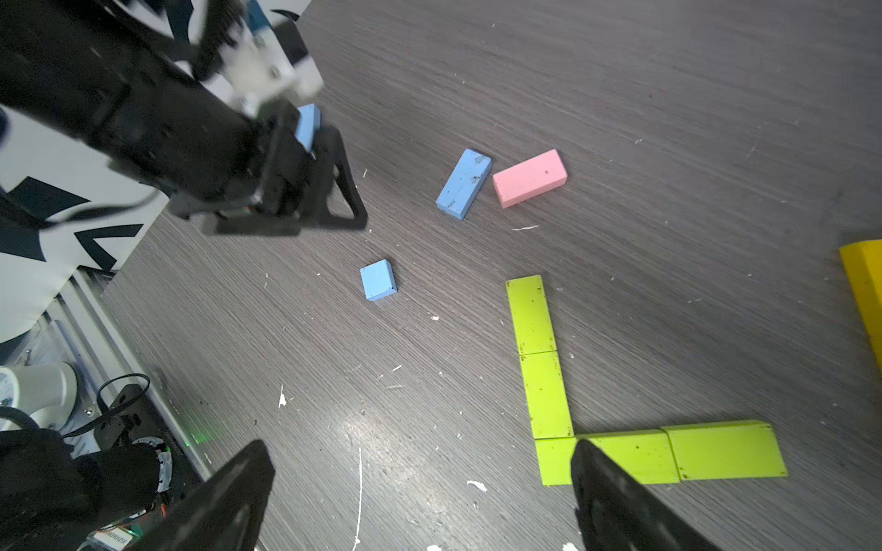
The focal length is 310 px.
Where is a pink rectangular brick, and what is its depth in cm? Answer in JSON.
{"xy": [528, 178], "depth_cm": 28.3}
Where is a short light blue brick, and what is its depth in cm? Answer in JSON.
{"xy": [463, 184], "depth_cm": 30.2}
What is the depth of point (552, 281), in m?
0.28
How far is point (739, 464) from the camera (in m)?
0.20
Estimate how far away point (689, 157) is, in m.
0.27
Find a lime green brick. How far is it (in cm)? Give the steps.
Position in the image: (540, 358)
Opposite edges: (527, 399), (565, 392)
Span in the image = sqrt((565 - 527)^2 + (399 - 392)^2) = 39 px
Real span ≈ 3.0 cm
Depth = focal length * real span / span in the image = 310 * 3.0 / 39 = 23.8 cm
